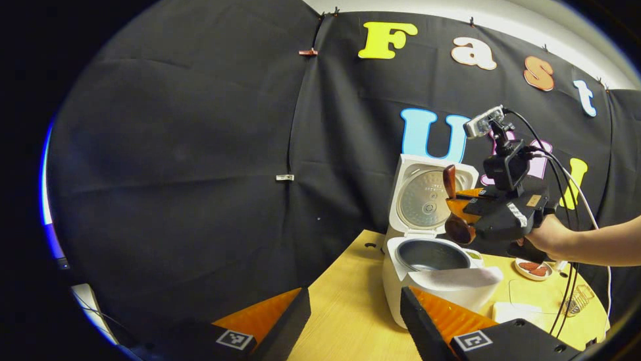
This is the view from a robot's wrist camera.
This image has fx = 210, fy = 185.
(1) Kindly provide the distance between the white rice cooker near x=437, y=284 and the round wooden tabletop near x=346, y=323. (in cm) Digits only.
Solution: 23.4
(2) In three-dimensional space, how far apart are the point at x=368, y=168 and the point at x=352, y=85? (in cm) Digits only.
Solution: 47.4
(3) Need depth of the white rice cooker near x=437, y=284 from the camera. (in cm) Digits only.
Solution: 29.3
(4) Which object, the point at x=384, y=163 or the round wooden tabletop near x=346, y=323, has more distance to the camera?
Solution: point at x=384, y=163
(5) Is the point at x=352, y=85 or the point at x=220, y=71 the nearer one?
Solution: point at x=220, y=71
